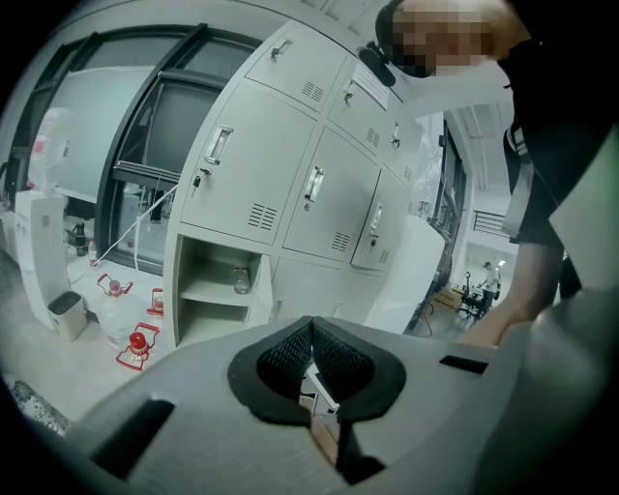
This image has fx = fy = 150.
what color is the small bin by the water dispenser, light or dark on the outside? Light, whitish
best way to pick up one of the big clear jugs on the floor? Lift it by its handle
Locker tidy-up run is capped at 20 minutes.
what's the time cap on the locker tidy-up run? 20 minutes
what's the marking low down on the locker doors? Rows of short vent slots
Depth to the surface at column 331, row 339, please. 7.6 centimetres.
